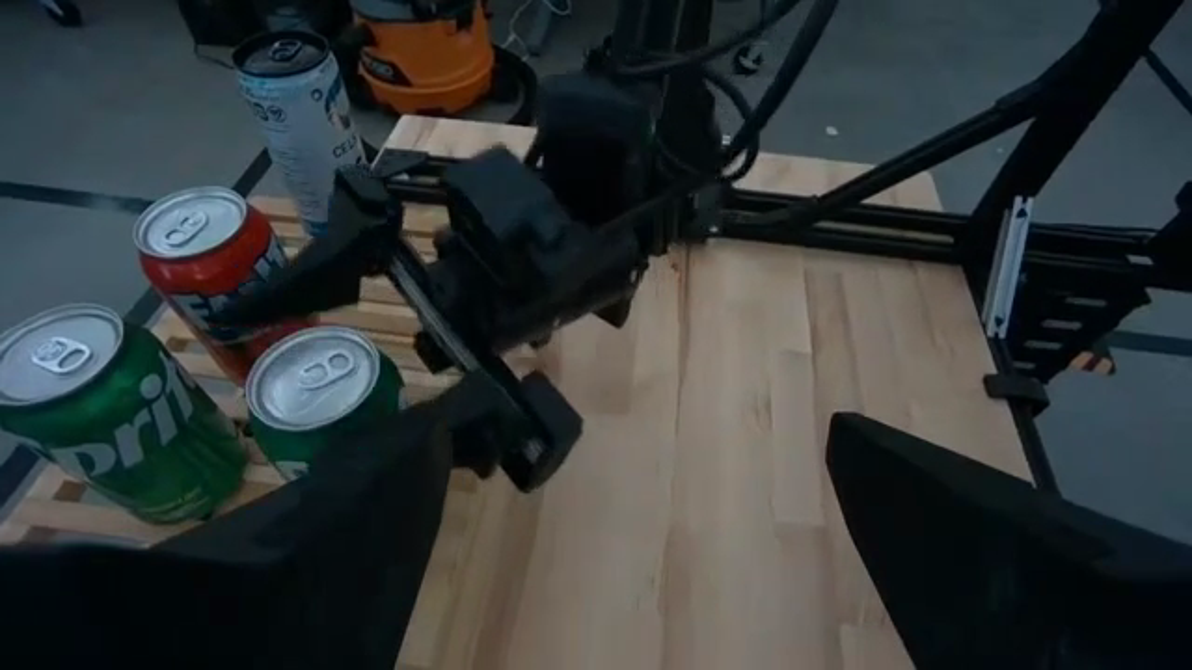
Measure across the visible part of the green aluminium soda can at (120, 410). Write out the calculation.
Actual size ≈ 6.6 cm
Edge pixels: (80, 478), (159, 345)
Size in the image = √((159 − 80)² + (478 − 345)²) = 155 px
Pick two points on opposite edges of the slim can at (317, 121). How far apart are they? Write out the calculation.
Actual size ≈ 5.4 cm
Edge pixels: (267, 144), (349, 108)
Size in the image = √((349 − 267)² + (144 − 108)²) = 90 px
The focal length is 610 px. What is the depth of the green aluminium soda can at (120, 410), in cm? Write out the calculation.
Depth = focal length × actual size ÷ size in the image = 610 × 6.6 ÷ 155 = 26.0 cm
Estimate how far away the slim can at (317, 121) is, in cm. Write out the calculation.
Depth = focal length × actual size ÷ size in the image = 610 × 5.4 ÷ 90 = 36.6 cm
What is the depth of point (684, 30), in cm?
36.6
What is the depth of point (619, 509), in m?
0.526
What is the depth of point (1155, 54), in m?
2.995
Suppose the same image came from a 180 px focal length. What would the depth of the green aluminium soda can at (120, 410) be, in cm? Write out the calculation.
Depth = focal length × actual size ÷ size in the image = 180 × 6.6 ÷ 155 = 7.7 cm
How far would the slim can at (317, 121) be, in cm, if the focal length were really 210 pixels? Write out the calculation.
Depth = focal length × actual size ÷ size in the image = 210 × 5.4 ÷ 90 = 12.6 cm
